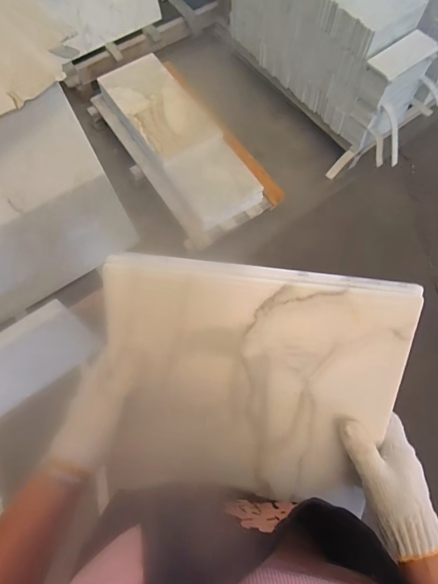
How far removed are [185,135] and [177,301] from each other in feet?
4.484

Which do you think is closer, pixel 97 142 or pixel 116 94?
pixel 116 94

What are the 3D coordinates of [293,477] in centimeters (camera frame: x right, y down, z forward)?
(8.7, 21.8, 39.4)

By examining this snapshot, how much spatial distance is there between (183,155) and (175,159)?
3.7 cm

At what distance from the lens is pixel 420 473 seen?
1.130ft

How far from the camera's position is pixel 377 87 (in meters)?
1.311

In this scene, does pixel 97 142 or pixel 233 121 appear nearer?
pixel 97 142

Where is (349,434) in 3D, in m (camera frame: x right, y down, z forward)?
(0.138, 0.152, 0.357)

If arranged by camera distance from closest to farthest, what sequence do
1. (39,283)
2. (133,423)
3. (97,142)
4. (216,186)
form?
(133,423), (39,283), (216,186), (97,142)

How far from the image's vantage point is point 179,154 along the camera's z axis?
4.810ft

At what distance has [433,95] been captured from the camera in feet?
5.154

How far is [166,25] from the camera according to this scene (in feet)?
5.589

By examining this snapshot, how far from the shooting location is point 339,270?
2195 millimetres

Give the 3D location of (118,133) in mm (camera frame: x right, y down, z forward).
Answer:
(-482, -761, 1607)

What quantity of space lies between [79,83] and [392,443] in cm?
191.1

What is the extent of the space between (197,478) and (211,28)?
7.186 ft

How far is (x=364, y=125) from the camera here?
1.458 metres

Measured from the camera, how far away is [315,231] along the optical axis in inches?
84.41

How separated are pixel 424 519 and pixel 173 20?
85.91 inches

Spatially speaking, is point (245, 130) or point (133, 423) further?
point (245, 130)

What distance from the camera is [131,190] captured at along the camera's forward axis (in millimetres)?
1681

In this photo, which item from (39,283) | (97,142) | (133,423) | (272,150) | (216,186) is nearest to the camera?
(133,423)

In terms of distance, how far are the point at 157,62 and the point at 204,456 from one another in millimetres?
1823
